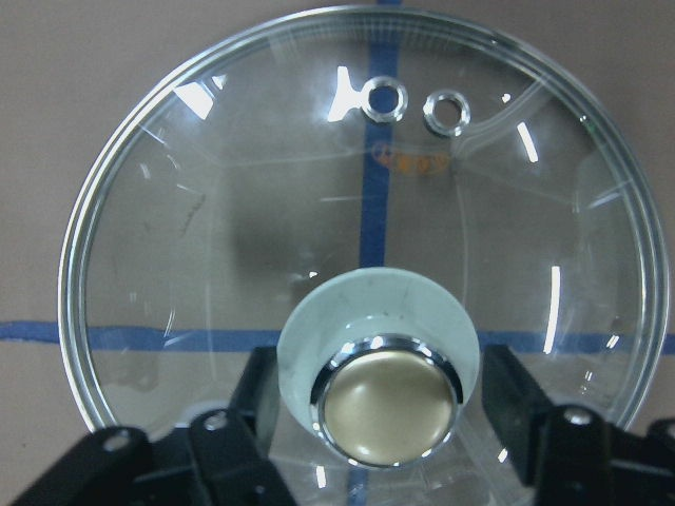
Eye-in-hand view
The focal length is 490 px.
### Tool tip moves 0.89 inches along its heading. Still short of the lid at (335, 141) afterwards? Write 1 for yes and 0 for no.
1

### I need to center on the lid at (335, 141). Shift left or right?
left

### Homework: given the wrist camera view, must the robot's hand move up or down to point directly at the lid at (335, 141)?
up

